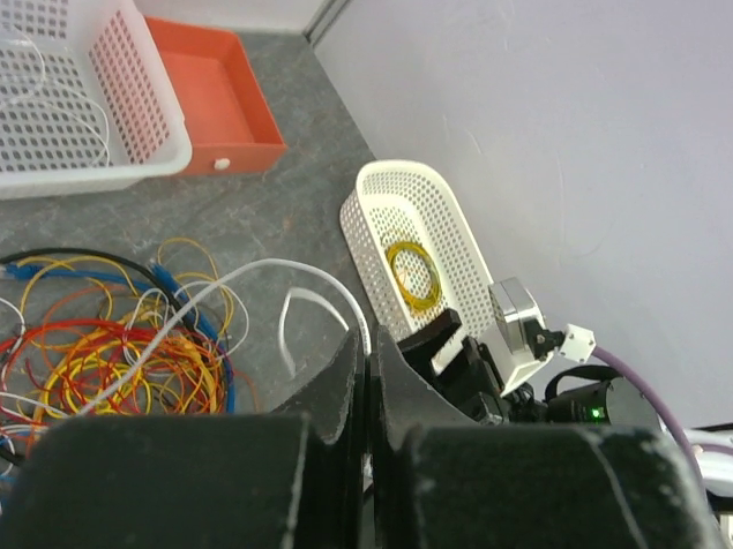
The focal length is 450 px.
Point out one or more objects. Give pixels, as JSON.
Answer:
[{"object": "white cable", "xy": [270, 262]}]

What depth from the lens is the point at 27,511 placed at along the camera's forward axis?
0.030 m

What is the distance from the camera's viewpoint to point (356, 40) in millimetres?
847

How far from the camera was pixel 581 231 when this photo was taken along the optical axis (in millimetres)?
718

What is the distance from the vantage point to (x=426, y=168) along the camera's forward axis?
79.4cm

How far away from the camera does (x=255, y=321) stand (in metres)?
0.578

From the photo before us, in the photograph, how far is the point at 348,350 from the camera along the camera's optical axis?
115 mm

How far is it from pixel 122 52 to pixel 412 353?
0.467 metres

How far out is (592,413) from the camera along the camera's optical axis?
31.0 cm

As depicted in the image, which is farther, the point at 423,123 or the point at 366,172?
the point at 423,123

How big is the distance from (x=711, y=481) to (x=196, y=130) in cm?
72.1

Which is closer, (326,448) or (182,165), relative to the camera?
(326,448)

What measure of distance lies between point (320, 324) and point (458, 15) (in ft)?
1.761

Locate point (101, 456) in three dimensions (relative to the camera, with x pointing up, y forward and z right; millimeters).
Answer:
(-13, 32, -19)

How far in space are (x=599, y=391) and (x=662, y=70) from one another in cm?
49.5

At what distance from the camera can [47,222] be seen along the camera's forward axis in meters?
0.470

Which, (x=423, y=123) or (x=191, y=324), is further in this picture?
(x=423, y=123)

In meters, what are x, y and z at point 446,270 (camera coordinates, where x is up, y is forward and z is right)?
(0.007, 0.834, 0.147)
